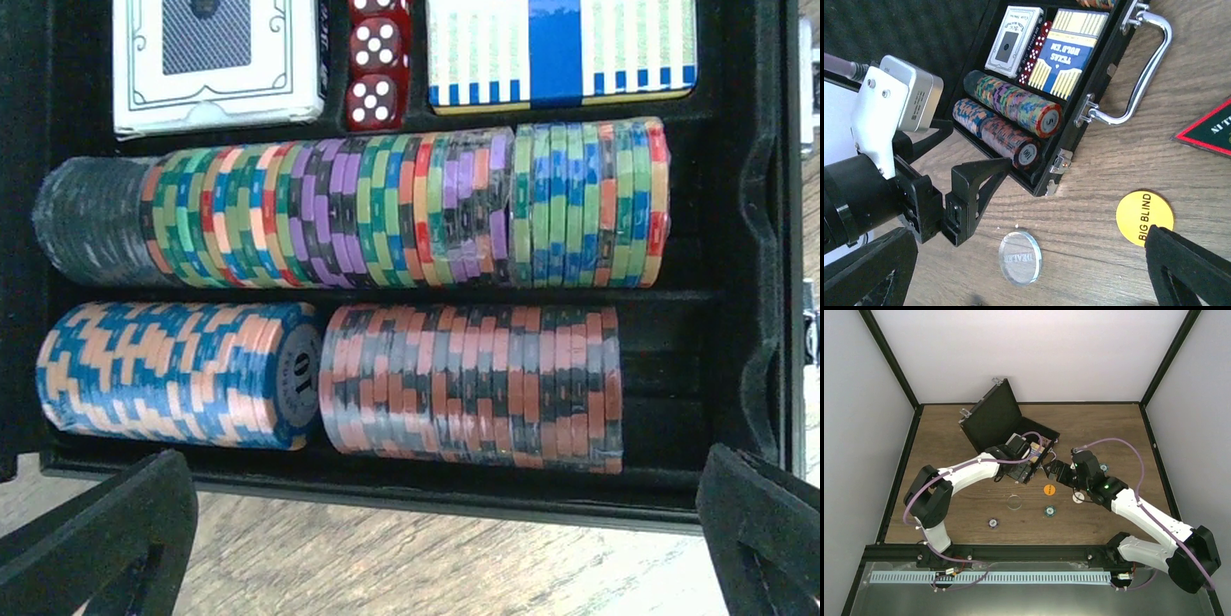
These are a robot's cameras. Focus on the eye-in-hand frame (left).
Q1. Tell me whether the jaws would still fall short of the blue card box at (x=558, y=19) once pushed 2 inches along their axis. Yes or no?
A1. Yes

Q2. As seen by the hand camera, should the hand move up or down to line up on the blue card box at (x=558, y=19)?
A2. Up

Q3. sideways offset the card deck at (x=222, y=27) vs gripper
A3. 2.5 inches to the left

Q4. Is the gripper to the left of the blue card box at (x=558, y=19) in the image? Yes or no?
A4. Yes

Q5. Up or down, and how much, to bring the fingers in line with the card deck at (x=222, y=27) in the wrist camera picture?
A5. 2.9 inches up

Q6. What's the along-axis gap between the gripper tips and the card deck at (x=222, y=27)?
A6. 3.9 inches

